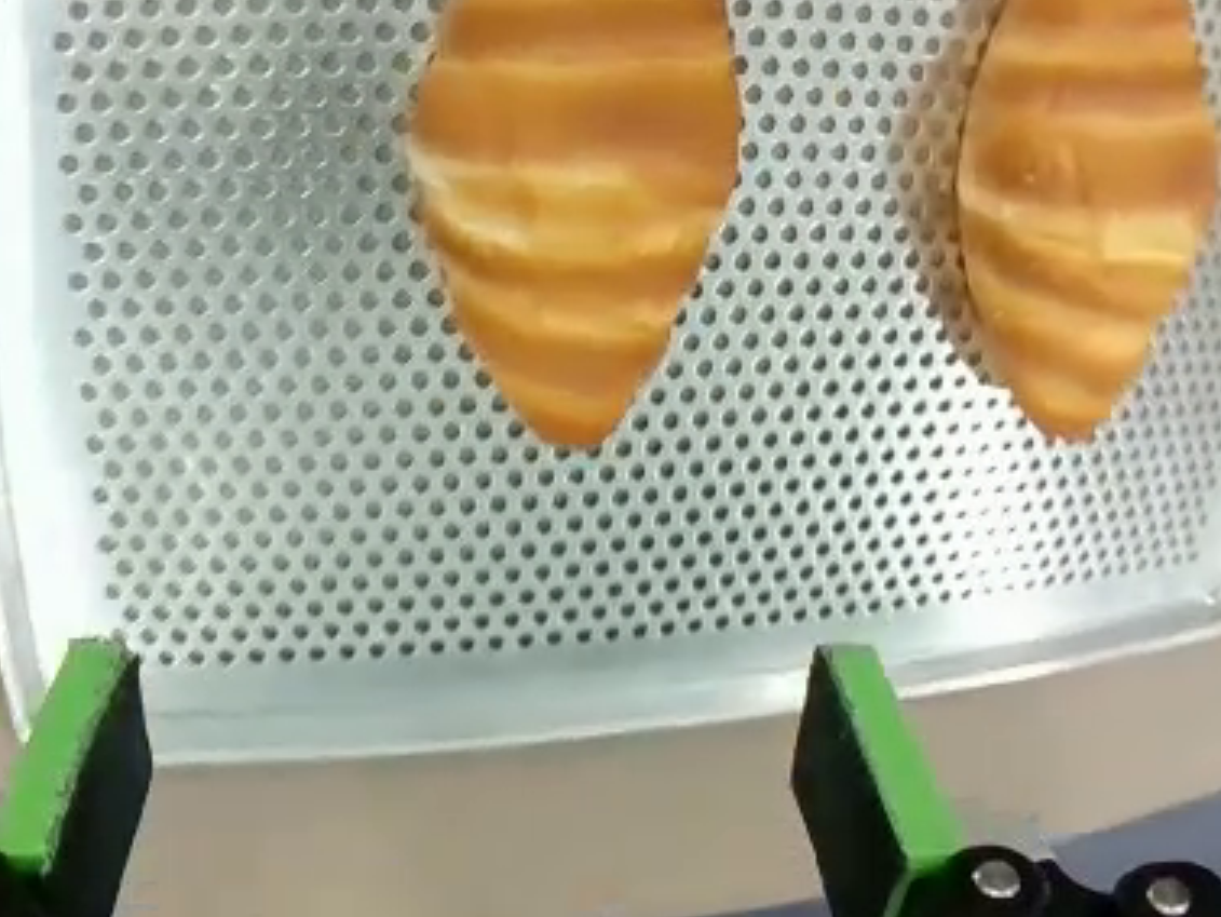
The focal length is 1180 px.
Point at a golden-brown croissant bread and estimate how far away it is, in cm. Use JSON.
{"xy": [574, 105], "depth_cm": 22.6}
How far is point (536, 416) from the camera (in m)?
0.27
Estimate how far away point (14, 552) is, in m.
0.28
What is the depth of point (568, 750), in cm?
33.2
